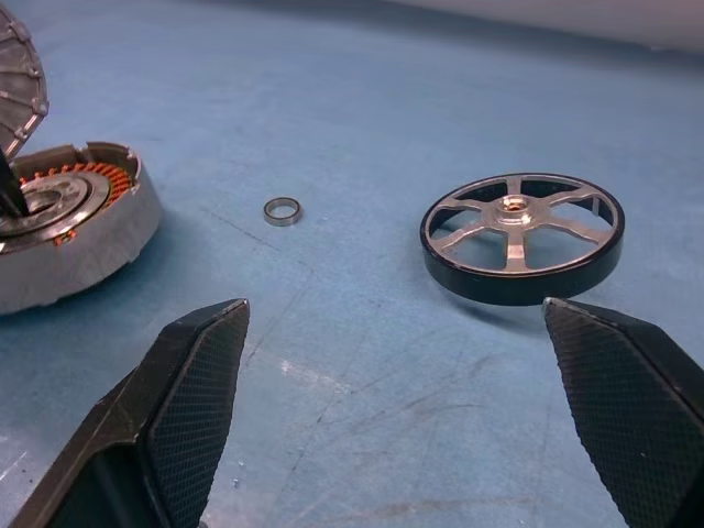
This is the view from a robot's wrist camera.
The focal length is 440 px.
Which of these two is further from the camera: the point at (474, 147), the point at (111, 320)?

the point at (474, 147)

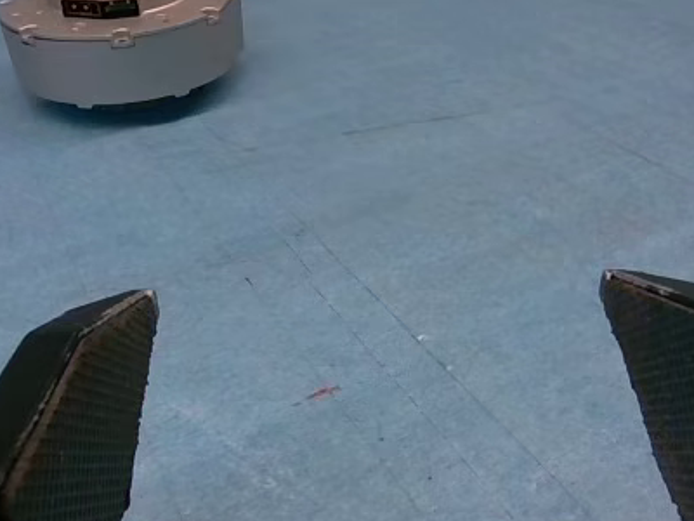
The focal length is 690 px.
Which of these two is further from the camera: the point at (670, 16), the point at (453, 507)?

the point at (670, 16)

